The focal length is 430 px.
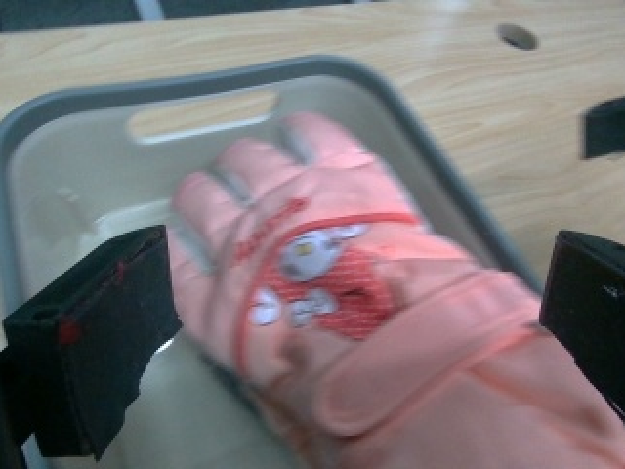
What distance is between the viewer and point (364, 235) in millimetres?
149

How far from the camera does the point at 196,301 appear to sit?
0.168 metres

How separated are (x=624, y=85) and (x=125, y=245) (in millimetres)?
557

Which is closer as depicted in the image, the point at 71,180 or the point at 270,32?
the point at 71,180

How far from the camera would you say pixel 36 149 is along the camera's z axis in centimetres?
19.3

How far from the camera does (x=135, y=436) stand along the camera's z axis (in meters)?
0.200

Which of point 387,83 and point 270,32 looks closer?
point 387,83

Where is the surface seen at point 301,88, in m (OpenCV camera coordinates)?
(-0.006, -0.085, 0.247)

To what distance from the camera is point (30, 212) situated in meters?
0.185

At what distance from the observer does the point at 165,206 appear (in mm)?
268

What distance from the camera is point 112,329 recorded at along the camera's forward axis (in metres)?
0.067

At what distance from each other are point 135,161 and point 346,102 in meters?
0.127

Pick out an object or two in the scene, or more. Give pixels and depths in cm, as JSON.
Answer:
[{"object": "pink glove", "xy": [344, 301], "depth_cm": 14.6}]

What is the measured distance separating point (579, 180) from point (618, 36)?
0.296 meters

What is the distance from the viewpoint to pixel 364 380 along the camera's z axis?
125mm

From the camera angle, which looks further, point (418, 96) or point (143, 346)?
point (418, 96)

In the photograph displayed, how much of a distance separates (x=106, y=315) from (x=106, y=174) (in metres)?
0.192

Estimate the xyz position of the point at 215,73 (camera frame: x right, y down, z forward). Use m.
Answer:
(-0.049, -0.082, 0.217)
